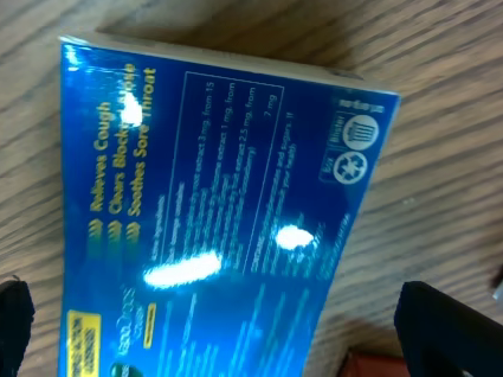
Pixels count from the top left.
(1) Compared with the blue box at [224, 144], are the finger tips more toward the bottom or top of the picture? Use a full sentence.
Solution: The finger tips are closer to the bottom edge than the blue box at [224, 144].
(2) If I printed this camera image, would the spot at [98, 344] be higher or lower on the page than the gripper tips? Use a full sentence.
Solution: In the camera image, the spot at [98, 344] appears lower than the gripper tips.
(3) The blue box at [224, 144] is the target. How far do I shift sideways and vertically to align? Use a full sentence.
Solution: For a straight-on approach to the blue box, shift the end effector 0.004 metres to the right and 0.035 metres up.
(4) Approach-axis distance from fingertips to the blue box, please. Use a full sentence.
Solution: The approach-axis offset between the TCP and the blue box is 0.017 metres.
